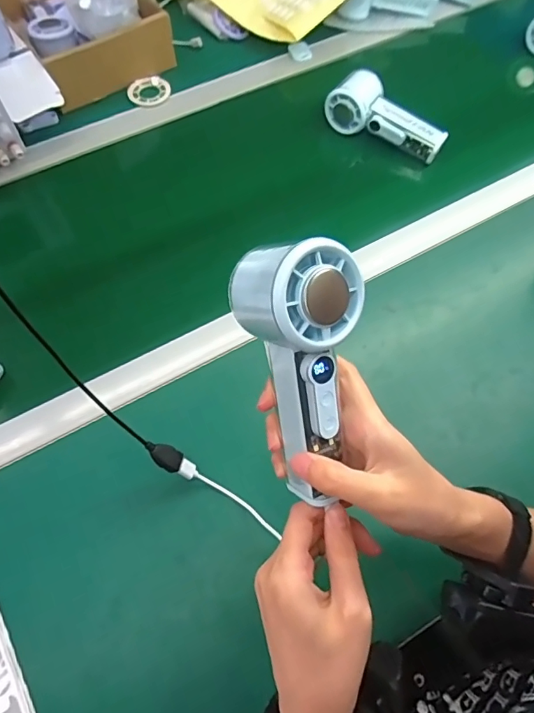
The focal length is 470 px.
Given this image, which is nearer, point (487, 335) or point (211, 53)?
point (487, 335)

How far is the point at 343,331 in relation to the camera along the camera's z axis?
252 millimetres

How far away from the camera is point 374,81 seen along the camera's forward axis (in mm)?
602

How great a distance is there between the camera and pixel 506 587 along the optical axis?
11.58 inches

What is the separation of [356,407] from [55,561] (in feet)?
0.970

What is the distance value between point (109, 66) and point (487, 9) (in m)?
0.736

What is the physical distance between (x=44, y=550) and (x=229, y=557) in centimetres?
15.5

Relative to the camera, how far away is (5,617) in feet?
1.245

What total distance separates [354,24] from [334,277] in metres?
0.701

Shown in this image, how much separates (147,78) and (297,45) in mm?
230

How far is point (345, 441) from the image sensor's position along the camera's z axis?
0.927 ft

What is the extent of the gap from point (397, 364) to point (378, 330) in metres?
0.042

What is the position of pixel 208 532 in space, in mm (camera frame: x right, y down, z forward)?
(-51, 150, 404)

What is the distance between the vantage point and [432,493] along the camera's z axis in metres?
0.264

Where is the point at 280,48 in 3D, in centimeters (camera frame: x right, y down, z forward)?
(2.0, -46.6, 71.3)

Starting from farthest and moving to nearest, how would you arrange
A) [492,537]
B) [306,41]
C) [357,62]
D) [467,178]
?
[467,178] → [357,62] → [306,41] → [492,537]

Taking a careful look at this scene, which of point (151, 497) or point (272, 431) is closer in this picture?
point (272, 431)

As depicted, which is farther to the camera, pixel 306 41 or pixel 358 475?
pixel 306 41

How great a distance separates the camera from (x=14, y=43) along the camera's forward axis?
0.594 m

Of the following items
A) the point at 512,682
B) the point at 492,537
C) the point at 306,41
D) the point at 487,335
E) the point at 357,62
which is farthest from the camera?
the point at 357,62

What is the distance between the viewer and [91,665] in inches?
14.67

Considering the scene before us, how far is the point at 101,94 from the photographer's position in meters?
0.642

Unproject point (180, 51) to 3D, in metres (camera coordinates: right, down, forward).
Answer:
(-0.129, -0.452, 0.698)
